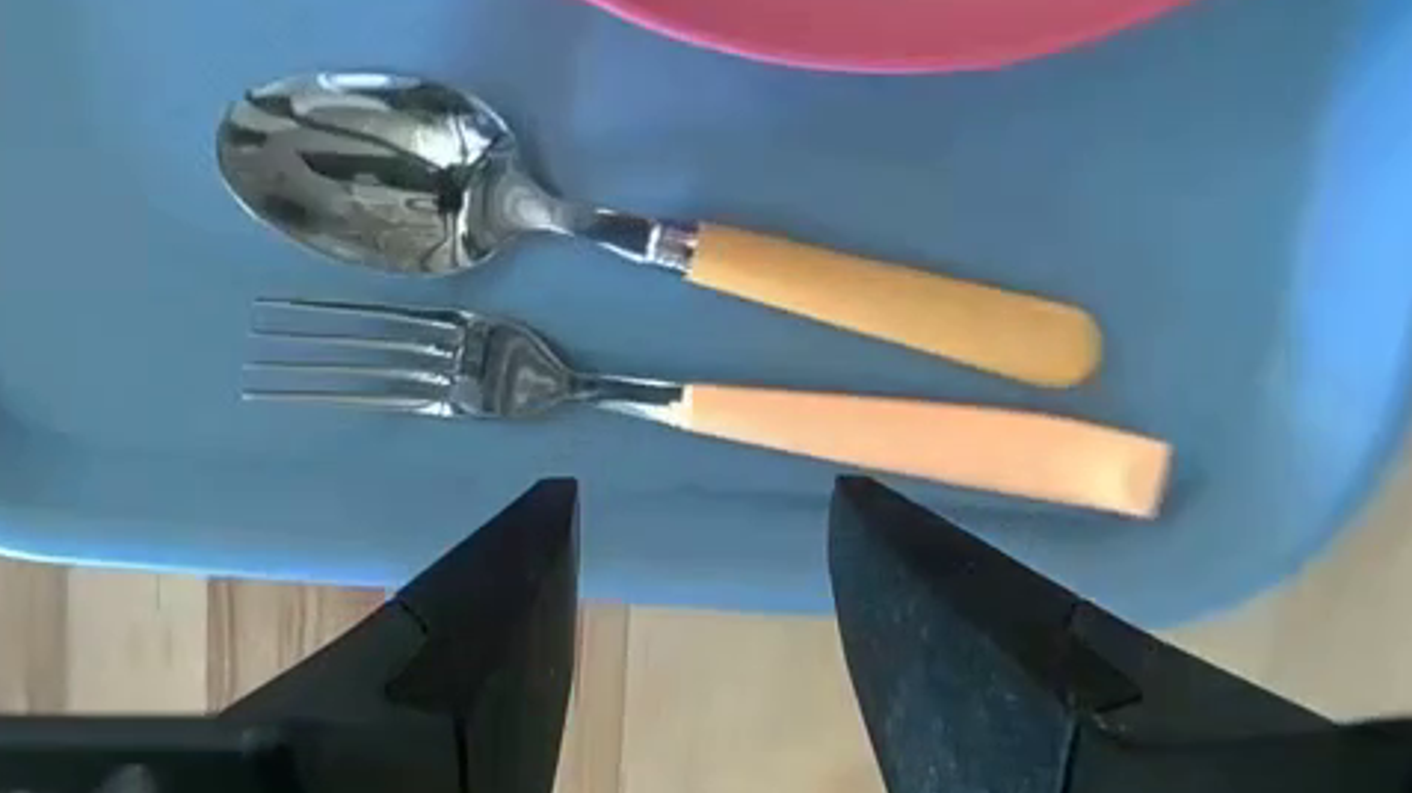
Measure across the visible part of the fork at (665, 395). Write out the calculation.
Actual size ≈ 20.7 cm
Edges: (260, 341), (1167, 462)
Apparent size = √((1167 − 260)² + (462 − 341)²) = 915 px
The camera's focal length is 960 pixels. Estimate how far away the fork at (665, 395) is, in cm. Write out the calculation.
Depth = focal length × actual size / apparent size = 960 × 20.7 / 915 = 21.7 cm
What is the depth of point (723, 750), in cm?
24.1
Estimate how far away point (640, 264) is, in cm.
21.6
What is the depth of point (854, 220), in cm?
21.7
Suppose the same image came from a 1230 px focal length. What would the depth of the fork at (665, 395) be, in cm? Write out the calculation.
Depth = focal length × actual size / apparent size = 1230 × 20.7 / 915 = 27.8 cm
